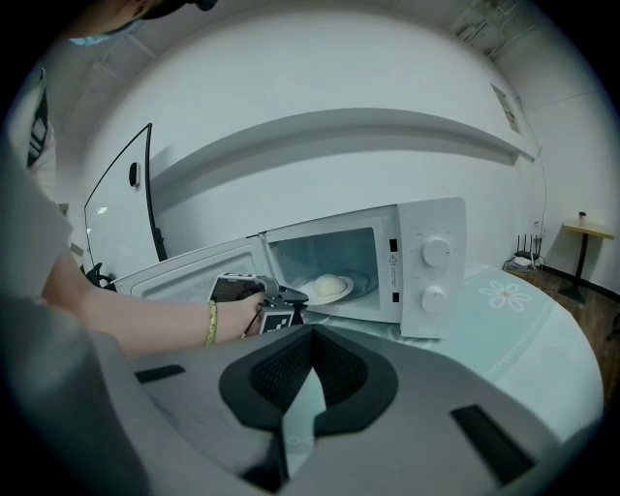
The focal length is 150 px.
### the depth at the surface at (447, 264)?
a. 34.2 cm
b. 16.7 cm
b. 16.7 cm

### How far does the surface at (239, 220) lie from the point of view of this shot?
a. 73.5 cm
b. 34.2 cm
a. 73.5 cm

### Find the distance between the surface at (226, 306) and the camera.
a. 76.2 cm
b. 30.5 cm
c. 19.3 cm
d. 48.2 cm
c. 19.3 cm

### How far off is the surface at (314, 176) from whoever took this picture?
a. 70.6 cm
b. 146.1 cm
a. 70.6 cm

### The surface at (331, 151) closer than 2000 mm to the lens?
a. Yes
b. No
a. Yes

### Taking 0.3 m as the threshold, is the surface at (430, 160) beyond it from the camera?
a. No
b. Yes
b. Yes

